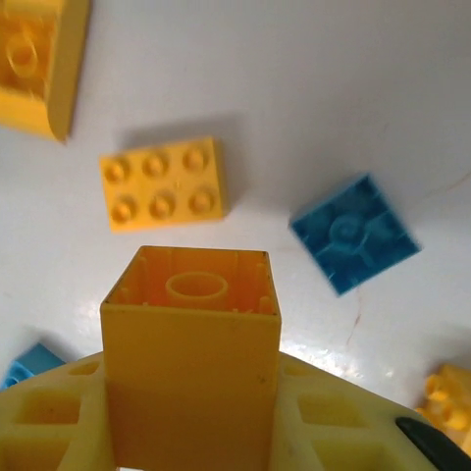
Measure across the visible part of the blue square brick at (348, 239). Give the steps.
Actual size: about 3.1 cm
Edges: (316, 262), (392, 210)
Size in pixels = sqrt((392 - 316)^2 + (262 - 210)^2) = 92 px
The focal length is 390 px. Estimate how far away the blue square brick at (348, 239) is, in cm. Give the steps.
Distance = focal length * actual size / size in pixels = 390 * 3.1 / 92 = 13.1 cm
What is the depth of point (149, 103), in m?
0.17
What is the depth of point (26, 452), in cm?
5.9
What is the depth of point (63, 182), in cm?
18.3
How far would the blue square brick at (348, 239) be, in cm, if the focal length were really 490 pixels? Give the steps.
Distance = focal length * actual size / size in pixels = 490 * 3.1 / 92 = 16.5 cm
